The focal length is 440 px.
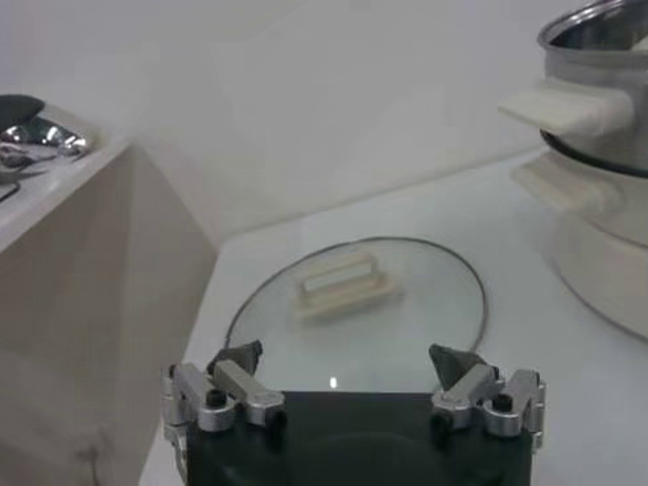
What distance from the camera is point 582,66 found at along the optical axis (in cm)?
27.9

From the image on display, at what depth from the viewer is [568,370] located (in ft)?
1.11

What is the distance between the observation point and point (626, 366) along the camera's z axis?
0.33 metres

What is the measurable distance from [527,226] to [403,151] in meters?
0.23

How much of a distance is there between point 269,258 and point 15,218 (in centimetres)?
30.5

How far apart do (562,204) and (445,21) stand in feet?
1.22

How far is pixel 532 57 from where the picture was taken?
1.937 feet

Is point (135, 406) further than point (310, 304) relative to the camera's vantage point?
Yes

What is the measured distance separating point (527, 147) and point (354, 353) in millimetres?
441

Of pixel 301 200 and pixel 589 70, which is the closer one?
pixel 589 70

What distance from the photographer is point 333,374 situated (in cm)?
41.0

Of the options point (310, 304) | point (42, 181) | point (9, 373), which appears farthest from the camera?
point (9, 373)

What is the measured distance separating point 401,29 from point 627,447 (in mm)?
517

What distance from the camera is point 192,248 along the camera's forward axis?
2.409 feet

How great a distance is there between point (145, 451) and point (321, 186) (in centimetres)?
76.3

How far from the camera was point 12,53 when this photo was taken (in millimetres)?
583

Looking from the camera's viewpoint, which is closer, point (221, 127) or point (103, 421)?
point (221, 127)

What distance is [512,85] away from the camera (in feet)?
1.99

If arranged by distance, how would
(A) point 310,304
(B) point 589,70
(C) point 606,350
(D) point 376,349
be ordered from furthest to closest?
(A) point 310,304 → (D) point 376,349 → (C) point 606,350 → (B) point 589,70

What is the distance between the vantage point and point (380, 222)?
2.003 feet

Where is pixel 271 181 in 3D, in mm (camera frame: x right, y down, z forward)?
(-82, -95, 676)

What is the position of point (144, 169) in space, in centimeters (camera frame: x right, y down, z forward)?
(-27.4, -11.1, 66.4)

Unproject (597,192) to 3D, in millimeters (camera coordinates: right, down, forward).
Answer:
(189, -35, 295)
